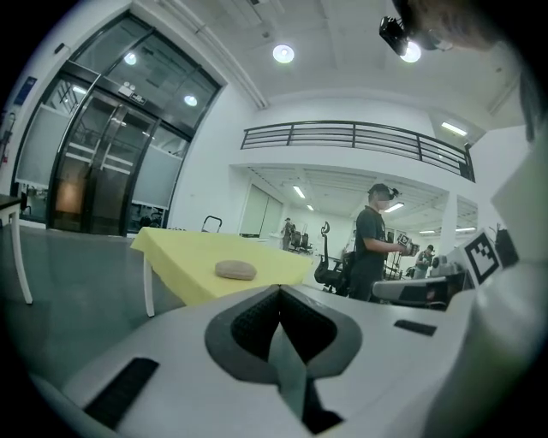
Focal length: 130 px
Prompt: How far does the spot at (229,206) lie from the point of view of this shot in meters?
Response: About 3.85 m.

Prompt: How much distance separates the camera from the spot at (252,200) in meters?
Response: Roughly 4.90 m.

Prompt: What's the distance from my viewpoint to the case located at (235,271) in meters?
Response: About 0.45 m from the camera.

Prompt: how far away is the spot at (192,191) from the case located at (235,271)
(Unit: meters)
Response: roughly 3.05 m

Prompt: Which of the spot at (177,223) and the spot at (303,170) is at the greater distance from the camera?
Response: The spot at (303,170) is the more distant one.

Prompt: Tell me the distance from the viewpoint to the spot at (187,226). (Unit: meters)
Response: It's roughly 2.77 m from the lens.

